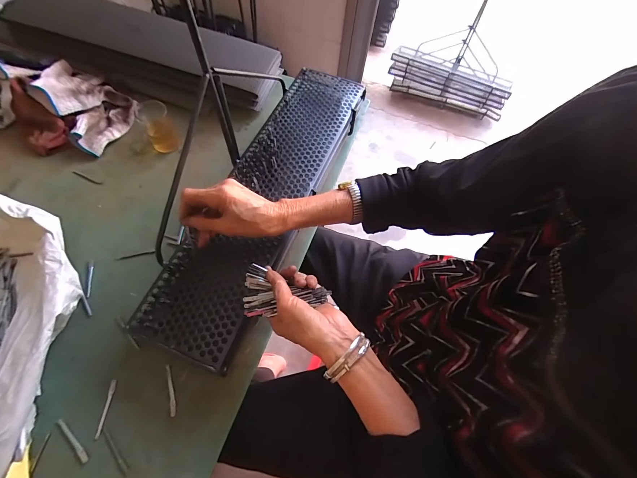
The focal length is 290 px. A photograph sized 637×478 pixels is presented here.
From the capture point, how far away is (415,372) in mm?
368

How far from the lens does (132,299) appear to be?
45.6 centimetres

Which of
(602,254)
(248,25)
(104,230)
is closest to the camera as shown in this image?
(602,254)

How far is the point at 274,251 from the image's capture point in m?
0.441

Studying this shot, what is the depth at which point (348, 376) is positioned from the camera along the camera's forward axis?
291 mm

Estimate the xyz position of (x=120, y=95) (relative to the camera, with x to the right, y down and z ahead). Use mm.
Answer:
(-434, -313, 626)

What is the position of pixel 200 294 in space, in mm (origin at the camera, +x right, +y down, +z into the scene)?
(-164, 76, 398)

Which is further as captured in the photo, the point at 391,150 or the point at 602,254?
the point at 391,150

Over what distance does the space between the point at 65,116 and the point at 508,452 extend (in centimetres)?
83.8

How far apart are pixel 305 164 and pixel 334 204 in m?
0.134

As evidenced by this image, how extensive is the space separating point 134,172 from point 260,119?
281 mm

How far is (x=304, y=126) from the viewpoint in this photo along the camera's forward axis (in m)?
0.537

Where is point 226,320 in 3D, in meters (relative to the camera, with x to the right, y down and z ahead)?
(-0.123, 0.108, 0.381)

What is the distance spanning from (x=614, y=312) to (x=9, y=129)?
0.937 metres

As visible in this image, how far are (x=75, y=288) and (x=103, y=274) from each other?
0.055m

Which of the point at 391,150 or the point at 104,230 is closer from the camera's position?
the point at 104,230

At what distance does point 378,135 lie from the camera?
4.885 feet

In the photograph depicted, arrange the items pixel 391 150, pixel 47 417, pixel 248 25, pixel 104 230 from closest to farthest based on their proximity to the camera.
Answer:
pixel 47 417 → pixel 104 230 → pixel 248 25 → pixel 391 150

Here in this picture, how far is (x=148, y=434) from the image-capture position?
37.9 cm

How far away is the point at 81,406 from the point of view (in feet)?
1.264

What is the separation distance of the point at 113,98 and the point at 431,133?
1384mm

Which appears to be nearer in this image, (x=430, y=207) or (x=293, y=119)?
(x=430, y=207)

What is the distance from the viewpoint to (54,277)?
40.1cm
